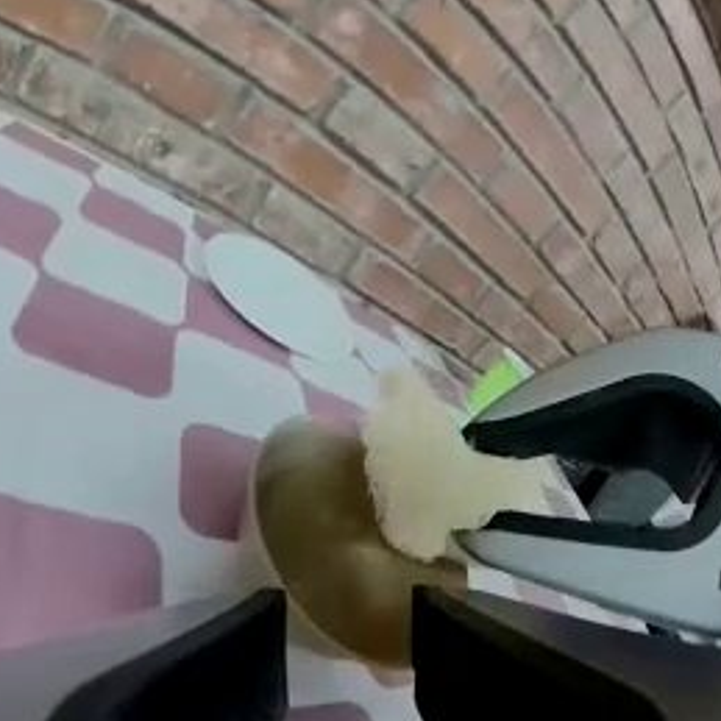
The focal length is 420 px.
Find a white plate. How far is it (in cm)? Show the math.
Position in the image: (274, 290)
Edges: (209, 243), (351, 350)
Span in the image = √((351 - 209)² + (350 - 243)²) = 178 px
Physical span ≈ 15.9 cm
Distance = focal length × physical span / span in the image = 420 × 15.9 / 178 = 37.5 cm
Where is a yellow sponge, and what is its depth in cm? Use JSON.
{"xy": [432, 488], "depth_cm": 14.0}
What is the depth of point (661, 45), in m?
0.343
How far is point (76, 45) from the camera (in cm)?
25.7
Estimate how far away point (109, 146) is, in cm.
32.4
